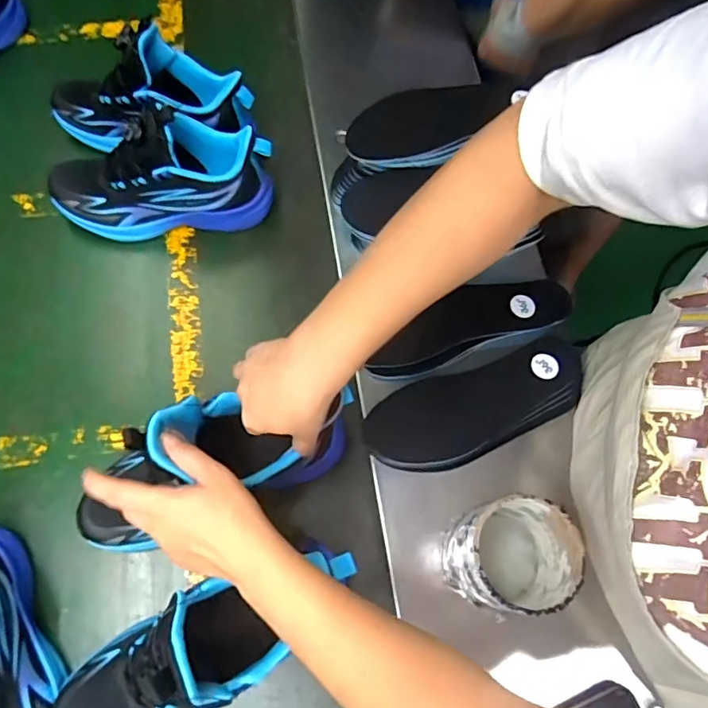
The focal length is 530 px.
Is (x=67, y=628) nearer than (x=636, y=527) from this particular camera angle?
No

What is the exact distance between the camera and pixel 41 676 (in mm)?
436

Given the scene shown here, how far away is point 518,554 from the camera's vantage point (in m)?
0.465

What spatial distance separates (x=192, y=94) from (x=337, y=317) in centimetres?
49.3

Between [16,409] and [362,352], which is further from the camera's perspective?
[16,409]

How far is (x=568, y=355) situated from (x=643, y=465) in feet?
0.969

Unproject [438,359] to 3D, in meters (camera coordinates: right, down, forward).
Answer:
(0.089, 0.006, 0.555)

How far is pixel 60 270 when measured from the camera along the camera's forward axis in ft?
2.015

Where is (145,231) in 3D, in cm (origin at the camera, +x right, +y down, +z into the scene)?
(-24.8, -14.5, 62.3)

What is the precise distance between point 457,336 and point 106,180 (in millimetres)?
424

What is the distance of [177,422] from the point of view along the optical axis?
16.52 inches

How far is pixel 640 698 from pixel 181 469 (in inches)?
17.11

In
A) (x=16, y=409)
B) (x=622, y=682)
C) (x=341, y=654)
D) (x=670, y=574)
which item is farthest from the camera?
(x=16, y=409)

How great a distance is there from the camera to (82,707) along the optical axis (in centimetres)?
40.9

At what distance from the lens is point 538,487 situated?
594 millimetres

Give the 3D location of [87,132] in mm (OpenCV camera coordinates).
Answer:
(-336, -279, 658)

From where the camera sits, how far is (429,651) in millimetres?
296

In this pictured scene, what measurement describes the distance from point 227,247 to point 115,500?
364 mm

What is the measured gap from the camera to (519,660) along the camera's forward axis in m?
0.487

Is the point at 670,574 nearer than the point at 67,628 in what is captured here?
Yes

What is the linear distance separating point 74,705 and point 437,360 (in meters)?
0.430

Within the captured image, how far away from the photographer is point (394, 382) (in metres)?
0.551

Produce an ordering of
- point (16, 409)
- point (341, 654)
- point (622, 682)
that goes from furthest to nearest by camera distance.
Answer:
point (16, 409), point (622, 682), point (341, 654)
